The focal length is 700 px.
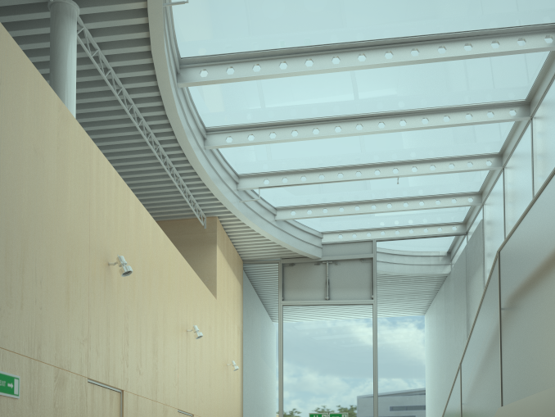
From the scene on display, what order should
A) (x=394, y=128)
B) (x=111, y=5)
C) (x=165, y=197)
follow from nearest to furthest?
(x=111, y=5)
(x=394, y=128)
(x=165, y=197)

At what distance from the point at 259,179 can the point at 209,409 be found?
3846mm

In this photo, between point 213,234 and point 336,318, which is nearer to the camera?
point 213,234

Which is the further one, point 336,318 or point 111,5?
point 336,318

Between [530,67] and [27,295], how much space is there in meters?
6.99

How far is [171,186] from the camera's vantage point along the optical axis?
1117cm

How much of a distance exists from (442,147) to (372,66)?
10.5 ft

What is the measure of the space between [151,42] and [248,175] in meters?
4.78

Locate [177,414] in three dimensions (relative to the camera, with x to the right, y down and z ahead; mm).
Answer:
(-1308, 2547, 8664)

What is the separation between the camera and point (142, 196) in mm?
11402

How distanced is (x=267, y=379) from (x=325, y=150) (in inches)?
208

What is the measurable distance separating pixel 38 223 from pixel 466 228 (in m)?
11.3

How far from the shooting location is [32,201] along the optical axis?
5217 mm

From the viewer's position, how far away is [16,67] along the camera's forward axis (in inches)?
207

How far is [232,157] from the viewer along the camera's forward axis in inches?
450

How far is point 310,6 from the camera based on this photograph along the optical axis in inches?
318

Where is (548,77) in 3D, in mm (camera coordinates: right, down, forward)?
(3379, -1570, 9406)

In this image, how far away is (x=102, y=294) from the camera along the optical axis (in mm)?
6416

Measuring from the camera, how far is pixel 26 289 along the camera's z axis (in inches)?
194

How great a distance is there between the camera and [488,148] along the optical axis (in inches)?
457

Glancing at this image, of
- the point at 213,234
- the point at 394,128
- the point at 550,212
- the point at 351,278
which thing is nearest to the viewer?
the point at 550,212

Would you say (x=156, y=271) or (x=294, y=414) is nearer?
(x=156, y=271)

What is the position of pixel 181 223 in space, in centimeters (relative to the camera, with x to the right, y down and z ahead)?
(-163, 27, 1246)
